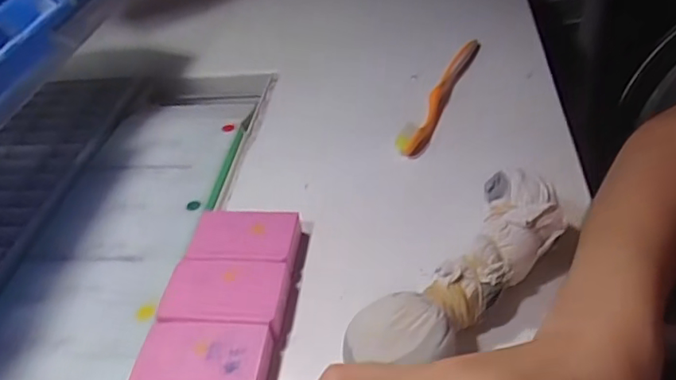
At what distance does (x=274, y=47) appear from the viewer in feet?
2.982

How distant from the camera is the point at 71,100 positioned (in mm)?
554

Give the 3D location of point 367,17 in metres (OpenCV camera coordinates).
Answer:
(0.046, -0.264, 0.870)

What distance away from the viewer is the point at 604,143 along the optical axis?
3.583ft

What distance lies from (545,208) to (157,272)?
242mm

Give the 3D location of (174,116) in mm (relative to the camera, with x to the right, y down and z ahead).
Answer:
(-148, -67, 513)

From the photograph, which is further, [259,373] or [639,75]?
[639,75]

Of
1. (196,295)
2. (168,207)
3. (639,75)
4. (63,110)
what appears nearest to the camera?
(196,295)

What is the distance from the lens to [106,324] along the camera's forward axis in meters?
0.338

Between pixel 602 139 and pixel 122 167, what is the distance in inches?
36.62

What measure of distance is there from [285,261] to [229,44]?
0.620 meters

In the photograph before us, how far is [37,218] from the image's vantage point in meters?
0.428

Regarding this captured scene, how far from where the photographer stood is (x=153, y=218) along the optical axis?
0.401m

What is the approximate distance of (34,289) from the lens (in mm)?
367

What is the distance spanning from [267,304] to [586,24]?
72.6cm

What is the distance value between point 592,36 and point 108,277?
31.17 inches

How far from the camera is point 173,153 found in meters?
0.455

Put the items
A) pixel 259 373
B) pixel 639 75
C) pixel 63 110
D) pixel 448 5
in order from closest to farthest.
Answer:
1. pixel 259 373
2. pixel 63 110
3. pixel 448 5
4. pixel 639 75

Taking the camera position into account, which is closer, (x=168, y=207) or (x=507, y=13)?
(x=168, y=207)

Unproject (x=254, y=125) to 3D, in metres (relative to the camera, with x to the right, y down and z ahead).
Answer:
(-0.073, -0.057, 0.500)

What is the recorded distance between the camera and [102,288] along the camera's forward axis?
35.8cm

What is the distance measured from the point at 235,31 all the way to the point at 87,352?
630 mm
